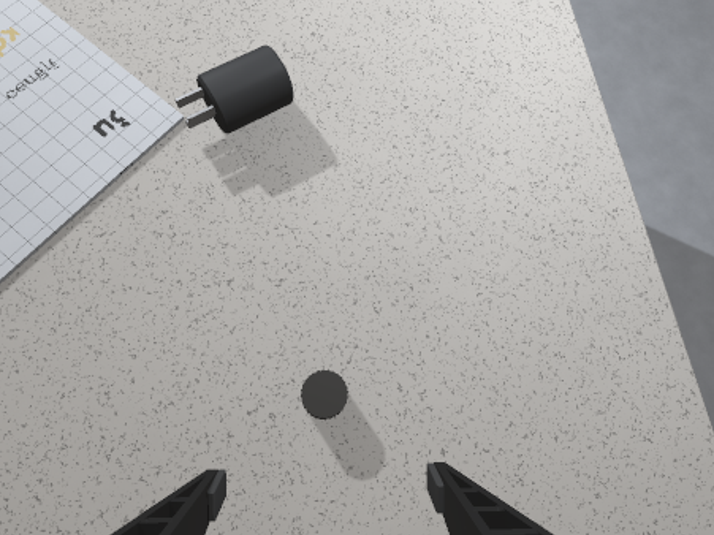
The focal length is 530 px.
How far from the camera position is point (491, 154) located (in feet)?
1.014

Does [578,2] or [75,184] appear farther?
[578,2]

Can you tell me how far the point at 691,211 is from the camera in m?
1.099

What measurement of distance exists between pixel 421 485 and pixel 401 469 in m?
0.012

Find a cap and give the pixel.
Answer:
(323, 394)

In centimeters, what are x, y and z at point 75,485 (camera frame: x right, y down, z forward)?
(-12.7, 9.8, 24.0)

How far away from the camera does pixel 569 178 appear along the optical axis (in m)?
0.308

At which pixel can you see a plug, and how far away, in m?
(241, 91), 0.277 m

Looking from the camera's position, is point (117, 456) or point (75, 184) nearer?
point (117, 456)

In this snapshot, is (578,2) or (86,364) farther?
(578,2)

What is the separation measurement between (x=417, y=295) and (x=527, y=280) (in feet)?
0.200

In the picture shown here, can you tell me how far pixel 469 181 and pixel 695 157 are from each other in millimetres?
1085

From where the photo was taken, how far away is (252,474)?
247 millimetres

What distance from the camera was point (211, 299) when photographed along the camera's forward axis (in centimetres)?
27.1

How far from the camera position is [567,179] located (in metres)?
0.307

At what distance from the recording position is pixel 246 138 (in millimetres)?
301

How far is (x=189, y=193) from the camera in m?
0.289

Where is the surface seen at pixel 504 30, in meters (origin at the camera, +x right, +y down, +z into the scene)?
(0.093, -0.149, 0.338)

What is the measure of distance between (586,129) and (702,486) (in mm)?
202
